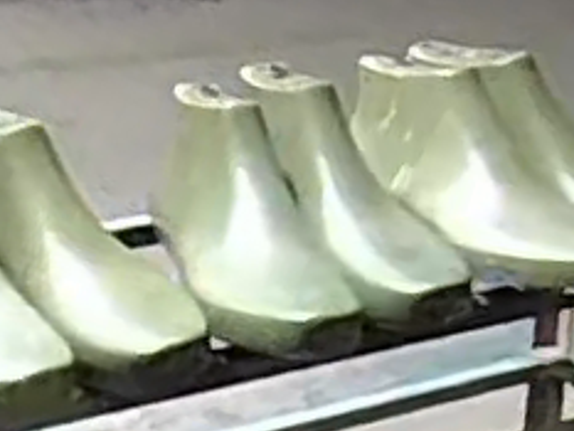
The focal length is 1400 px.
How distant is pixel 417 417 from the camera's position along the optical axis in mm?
1224

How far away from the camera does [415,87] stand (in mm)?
1020

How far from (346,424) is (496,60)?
366mm

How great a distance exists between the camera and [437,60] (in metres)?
1.028

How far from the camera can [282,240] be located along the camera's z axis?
2.879ft

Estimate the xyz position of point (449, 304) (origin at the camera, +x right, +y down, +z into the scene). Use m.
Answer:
(0.103, 0.056, 0.886)

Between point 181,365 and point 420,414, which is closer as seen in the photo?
point 181,365

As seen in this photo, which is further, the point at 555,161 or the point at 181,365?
the point at 555,161

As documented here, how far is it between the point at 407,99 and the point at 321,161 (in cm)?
13.1

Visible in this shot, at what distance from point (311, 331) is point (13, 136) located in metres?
0.228

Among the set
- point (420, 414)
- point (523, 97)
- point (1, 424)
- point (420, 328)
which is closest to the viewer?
point (1, 424)

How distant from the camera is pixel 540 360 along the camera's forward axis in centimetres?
126.2

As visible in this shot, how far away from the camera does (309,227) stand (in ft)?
2.998

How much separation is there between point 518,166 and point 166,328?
29.6 centimetres

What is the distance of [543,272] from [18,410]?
34.5 centimetres

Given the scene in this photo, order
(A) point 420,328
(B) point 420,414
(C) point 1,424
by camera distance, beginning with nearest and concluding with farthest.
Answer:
(C) point 1,424 < (A) point 420,328 < (B) point 420,414

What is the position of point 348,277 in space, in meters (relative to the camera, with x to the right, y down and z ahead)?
(0.039, 0.039, 0.878)

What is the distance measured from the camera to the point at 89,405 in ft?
2.669

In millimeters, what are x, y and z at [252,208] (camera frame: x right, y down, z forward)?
(-22, -5, 883)

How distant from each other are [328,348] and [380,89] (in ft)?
0.868

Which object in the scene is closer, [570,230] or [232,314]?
[232,314]

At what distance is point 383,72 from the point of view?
104.3cm

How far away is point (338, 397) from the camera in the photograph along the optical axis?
120.8 centimetres
